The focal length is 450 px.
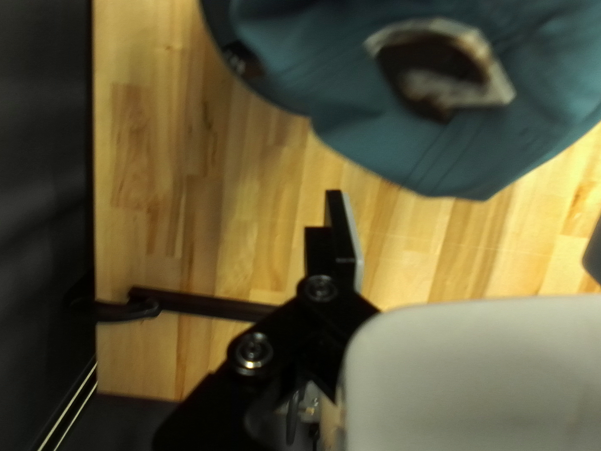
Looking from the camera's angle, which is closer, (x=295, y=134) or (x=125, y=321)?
(x=295, y=134)

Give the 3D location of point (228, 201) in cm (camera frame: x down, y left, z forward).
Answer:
(-2.9, 8.8, 53.2)

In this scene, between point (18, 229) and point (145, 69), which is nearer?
point (145, 69)

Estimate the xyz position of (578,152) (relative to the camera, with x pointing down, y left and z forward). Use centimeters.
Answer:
(-8.3, -31.6, 51.0)

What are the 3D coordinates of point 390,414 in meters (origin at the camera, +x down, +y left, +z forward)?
(0.027, -0.013, 0.063)

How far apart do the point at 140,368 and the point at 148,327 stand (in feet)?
0.228

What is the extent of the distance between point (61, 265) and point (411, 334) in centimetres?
71.5

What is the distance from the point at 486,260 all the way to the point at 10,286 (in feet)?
1.977

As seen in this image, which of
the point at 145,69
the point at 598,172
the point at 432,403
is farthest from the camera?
the point at 598,172

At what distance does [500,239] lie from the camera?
548mm

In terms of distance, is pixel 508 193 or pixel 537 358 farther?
pixel 508 193

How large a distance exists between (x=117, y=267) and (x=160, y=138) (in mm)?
181

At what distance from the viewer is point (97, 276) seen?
1.858ft

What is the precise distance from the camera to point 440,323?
7.5 centimetres

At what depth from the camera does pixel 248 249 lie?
55.4cm

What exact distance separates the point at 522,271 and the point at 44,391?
2.492ft

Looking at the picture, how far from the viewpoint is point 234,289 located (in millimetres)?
575

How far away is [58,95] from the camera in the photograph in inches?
21.36

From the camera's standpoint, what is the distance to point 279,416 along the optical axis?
2.099ft

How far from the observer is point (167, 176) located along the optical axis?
52.2cm

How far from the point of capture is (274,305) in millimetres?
582

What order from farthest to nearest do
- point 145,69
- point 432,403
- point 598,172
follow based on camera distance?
point 598,172 > point 145,69 > point 432,403
